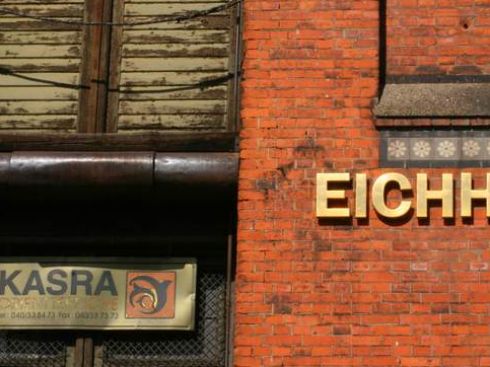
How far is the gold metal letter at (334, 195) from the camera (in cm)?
888.3
